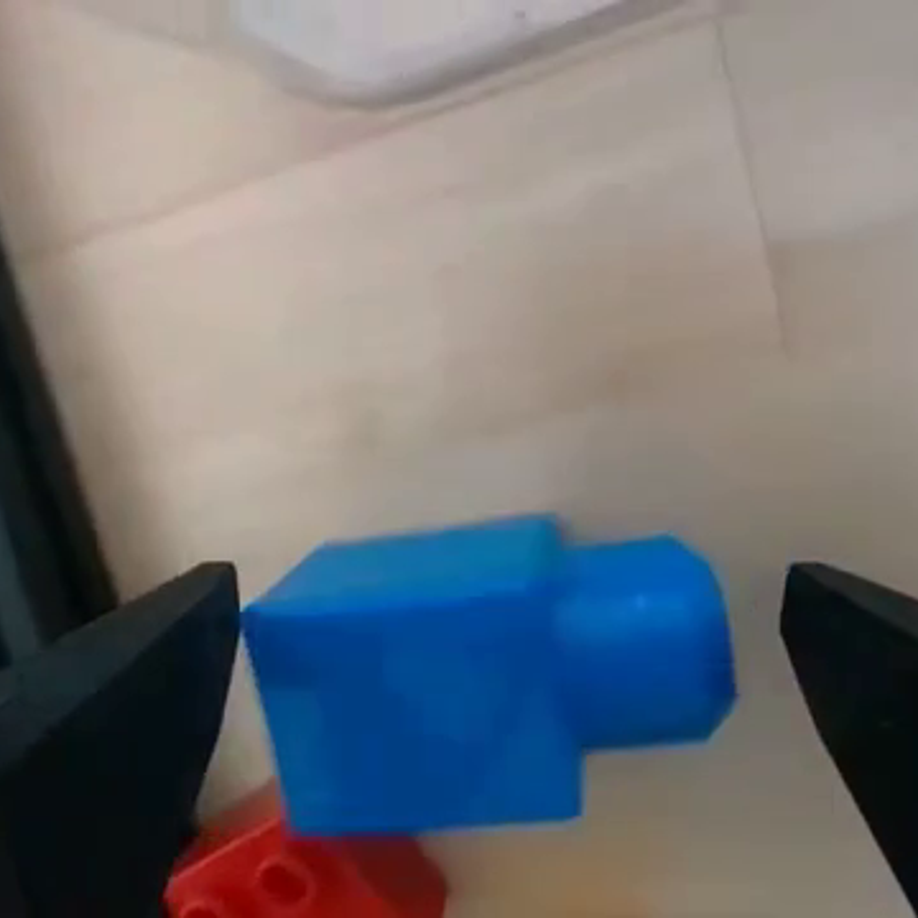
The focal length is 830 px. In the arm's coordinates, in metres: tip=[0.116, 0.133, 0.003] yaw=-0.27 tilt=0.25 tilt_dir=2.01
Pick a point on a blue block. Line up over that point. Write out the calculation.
Blue block: pixel (475, 669)
Going straight down, the gripper lands at: (506, 610)
Error right in the picture ≈ -0.002 m
Error up in the picture ≈ -0.003 m
Picture right, in the arm's axes = (cos(yaw), sin(yaw)) = (cos(-0.27), sin(-0.27)) = (0.964, -0.267)
Picture up, in the arm's axes = (-sin(yaw), cos(yaw)) = (0.267, 0.964)
Move = error right · picture right + error up · picture up = -0.002 · (0.964, -0.267) + (-0.003) · (0.267, 0.964) = (-0.003, -0.002) m
Target = tip + move = (0.116, 0.133) + (-0.003, -0.002) = (0.113, 0.131) m
Distance to move = √((-0.003)² + (-0.002)²) = 0.004 m
Lined up before the move (within 0.02 m)? 0.004 < 0.02, so yes
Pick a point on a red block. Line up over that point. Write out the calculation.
Red block: pixel (302, 875)
Going straight down, the gripper lands at: (506, 610)
Error right in the picture ≈ -0.029 m
Error up in the picture ≈ -0.041 m
Picture right, in the arm's axes = (cos(yaw), sin(yaw)) = (cos(-0.27), sin(-0.27)) = (0.964, -0.267)
Picture up, in the arm's axes = (-sin(yaw), cos(yaw)) = (0.267, 0.964)
Move = error right · picture right + error up · picture up = -0.029 · (0.964, -0.267) + (-0.041) · (0.267, 0.964) = (-0.039, -0.032) m
Target = tip + move = (0.116, 0.133) + (-0.039, -0.032) = (0.077, 0.101) m
Distance to move = √((-0.039)² + (-0.032)²) = 0.050 m
Lined up before the move (within 0.02 m)? 0.050 ≥ 0.02, so no
